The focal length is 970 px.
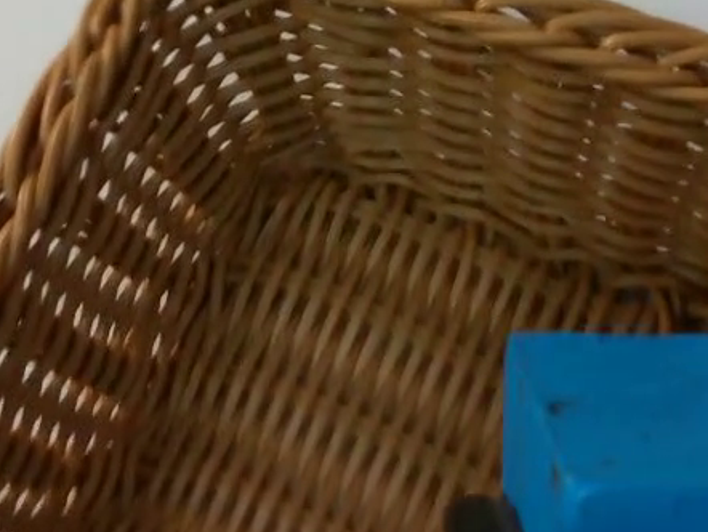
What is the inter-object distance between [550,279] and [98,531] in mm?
121

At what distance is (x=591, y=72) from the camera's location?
191 millimetres

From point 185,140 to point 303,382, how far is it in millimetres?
63

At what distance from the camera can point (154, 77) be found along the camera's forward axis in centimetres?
20.8

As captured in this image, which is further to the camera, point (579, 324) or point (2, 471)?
point (579, 324)

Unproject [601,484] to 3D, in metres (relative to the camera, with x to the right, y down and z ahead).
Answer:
(0.021, 0.019, 0.084)

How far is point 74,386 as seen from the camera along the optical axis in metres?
0.213

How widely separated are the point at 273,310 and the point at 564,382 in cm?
13.5

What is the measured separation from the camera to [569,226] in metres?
0.227

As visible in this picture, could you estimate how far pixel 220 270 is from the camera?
23.9 centimetres

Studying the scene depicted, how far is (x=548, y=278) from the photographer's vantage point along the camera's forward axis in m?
0.231

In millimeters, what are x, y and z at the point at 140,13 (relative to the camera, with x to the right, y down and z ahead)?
(-43, -51, 202)

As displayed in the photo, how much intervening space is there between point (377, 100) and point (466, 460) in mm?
84

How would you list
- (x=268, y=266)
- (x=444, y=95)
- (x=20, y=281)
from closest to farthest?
(x=20, y=281) → (x=444, y=95) → (x=268, y=266)

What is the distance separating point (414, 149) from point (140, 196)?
0.213ft

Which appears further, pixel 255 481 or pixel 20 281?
pixel 255 481

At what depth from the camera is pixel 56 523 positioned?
0.714ft

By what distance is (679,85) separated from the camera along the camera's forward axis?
185mm

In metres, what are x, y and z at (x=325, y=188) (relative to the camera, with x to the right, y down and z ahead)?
(-0.007, -0.019, 0.243)

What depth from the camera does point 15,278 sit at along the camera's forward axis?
192 mm

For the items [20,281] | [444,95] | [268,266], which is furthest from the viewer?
[268,266]

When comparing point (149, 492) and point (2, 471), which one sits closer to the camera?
point (2, 471)
